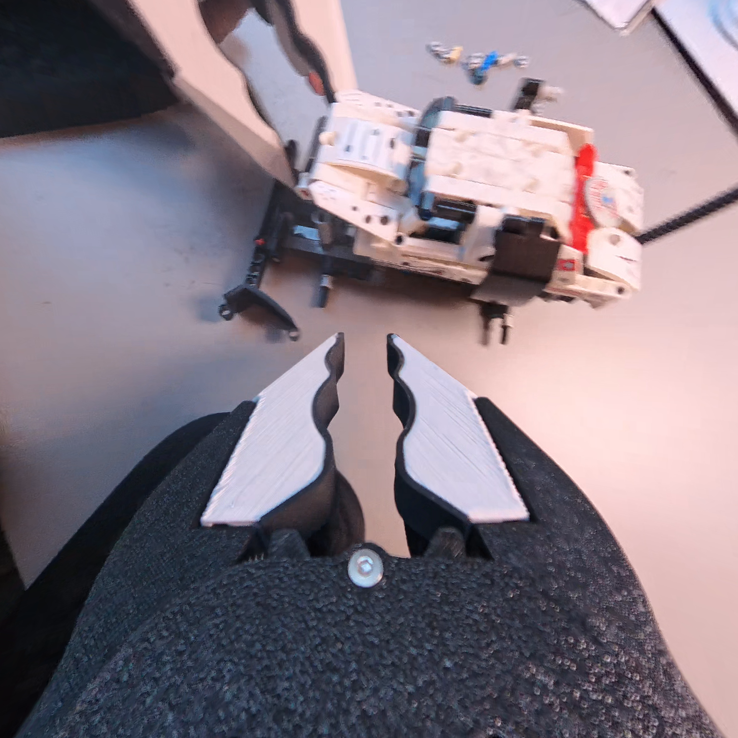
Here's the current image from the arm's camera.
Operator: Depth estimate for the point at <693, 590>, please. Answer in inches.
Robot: Depth: 7.6 in.
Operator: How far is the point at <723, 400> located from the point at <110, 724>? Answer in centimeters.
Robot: My estimate is 33.8 cm.
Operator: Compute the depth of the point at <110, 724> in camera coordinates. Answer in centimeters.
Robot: That's 3.7 cm.
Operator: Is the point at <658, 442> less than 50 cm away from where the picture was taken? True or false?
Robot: true
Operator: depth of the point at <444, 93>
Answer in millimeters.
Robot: Its depth is about 237 mm.
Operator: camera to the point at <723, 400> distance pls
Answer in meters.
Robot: 0.220 m or so.
